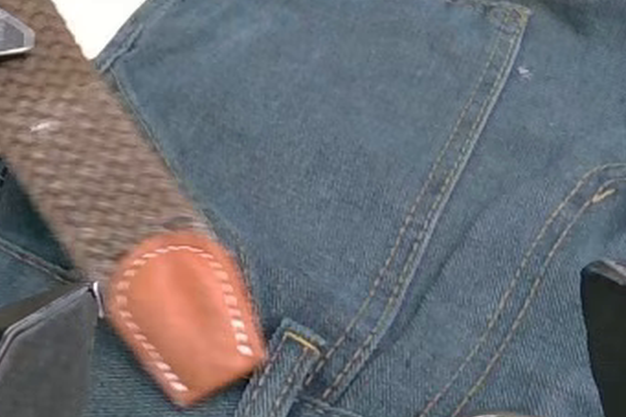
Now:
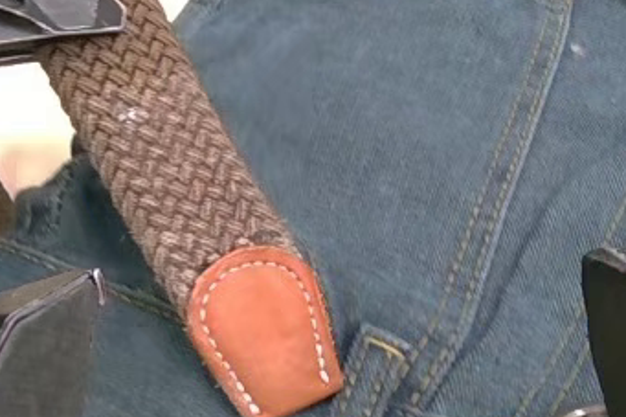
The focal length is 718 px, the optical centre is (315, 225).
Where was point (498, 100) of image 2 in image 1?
[441, 114]
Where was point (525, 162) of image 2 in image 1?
[460, 176]
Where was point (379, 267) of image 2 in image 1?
[307, 265]
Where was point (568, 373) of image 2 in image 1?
[473, 380]
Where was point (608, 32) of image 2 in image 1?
[554, 57]
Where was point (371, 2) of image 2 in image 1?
[332, 8]
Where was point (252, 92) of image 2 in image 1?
[206, 86]
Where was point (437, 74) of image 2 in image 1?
[387, 84]
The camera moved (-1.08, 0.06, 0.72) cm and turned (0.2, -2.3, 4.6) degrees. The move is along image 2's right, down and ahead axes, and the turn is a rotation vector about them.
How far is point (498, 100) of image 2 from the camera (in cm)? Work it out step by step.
In image 1: (441, 114)
Lens distortion: small
Without the rotation = (441, 114) rotated by (-0.2, 2.3, -4.6) degrees = (462, 105)
Parallax in x = 462 − 498 = -36 px
Pixels from centre = 462 − 315 = 147 px
Depth = (focal length × move right − pixels from centre × move ahead) ÷ parallax = (718 × (-1.08) − 147 × 0.72) ÷ (-36) = (-775.44 − 105.84) ÷ (-36) = -881.28 ÷ (-36) = 24.5 cm
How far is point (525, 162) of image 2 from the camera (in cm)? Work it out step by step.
In image 1: (460, 176)
Lens distortion: small
Without the rotation = (460, 176) rotated by (-0.2, 2.3, -4.6) degrees = (486, 165)
Parallax in x = 486 − 525 = -39 px
Pixels from centre = 486 − 315 = 171 px
Depth = (focal length × move right − pixels from centre × move ahead) ÷ parallax = (718 × (-1.08) − 171 × 0.72) ÷ (-39) = (-775.44 − 123.12) ÷ (-39) = -898.56 ÷ (-39) = 23.0 cm
